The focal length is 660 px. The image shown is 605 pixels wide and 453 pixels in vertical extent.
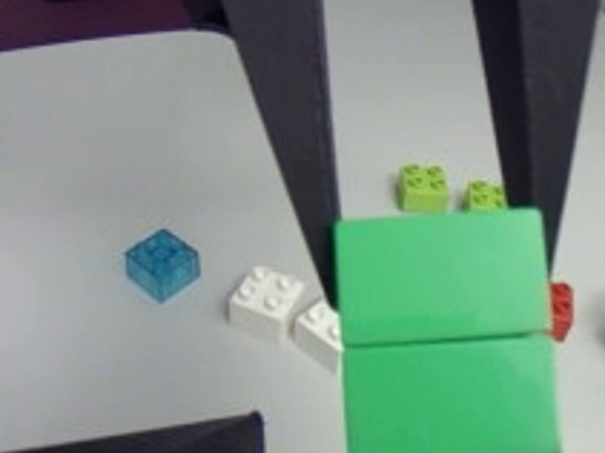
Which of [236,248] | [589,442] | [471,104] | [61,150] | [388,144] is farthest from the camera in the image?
[471,104]

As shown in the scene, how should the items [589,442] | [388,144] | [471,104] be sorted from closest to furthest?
[589,442]
[388,144]
[471,104]

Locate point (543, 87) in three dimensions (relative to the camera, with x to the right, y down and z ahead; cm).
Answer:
(3.8, -2.3, 9.8)

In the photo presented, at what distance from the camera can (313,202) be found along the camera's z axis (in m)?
0.102

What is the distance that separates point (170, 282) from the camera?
364 millimetres

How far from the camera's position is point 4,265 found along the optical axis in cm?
37.9

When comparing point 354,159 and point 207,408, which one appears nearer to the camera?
point 207,408

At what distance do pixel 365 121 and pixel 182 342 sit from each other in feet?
0.905

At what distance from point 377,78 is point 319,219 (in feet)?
1.760

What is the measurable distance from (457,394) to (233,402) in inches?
9.57

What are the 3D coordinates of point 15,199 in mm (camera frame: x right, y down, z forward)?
(-204, -21, 429)

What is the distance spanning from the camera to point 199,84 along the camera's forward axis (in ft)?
1.886

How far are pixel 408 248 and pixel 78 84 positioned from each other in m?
0.534

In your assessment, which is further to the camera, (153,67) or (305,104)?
(153,67)

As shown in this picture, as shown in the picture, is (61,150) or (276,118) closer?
(276,118)

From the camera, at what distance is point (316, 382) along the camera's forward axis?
0.329 m

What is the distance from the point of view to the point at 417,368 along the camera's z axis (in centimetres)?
9.0

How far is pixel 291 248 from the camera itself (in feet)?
1.350

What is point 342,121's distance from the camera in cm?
54.4

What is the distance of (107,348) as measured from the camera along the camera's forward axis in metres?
0.336

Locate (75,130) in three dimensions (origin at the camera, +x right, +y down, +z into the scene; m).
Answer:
(-0.185, -0.077, 0.501)

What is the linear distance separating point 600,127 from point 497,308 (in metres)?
0.578

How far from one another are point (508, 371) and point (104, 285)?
1.056 feet
